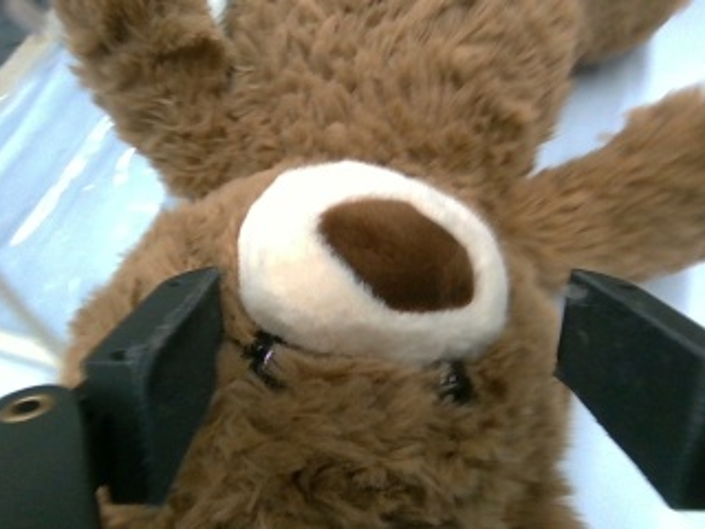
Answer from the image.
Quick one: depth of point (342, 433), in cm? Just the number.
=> 8.8
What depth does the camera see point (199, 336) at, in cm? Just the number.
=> 8.2
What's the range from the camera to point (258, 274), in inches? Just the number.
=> 3.8
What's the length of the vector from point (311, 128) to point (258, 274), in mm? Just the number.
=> 86
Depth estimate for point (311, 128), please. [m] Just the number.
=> 0.166
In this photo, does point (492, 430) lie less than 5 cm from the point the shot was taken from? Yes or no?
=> no
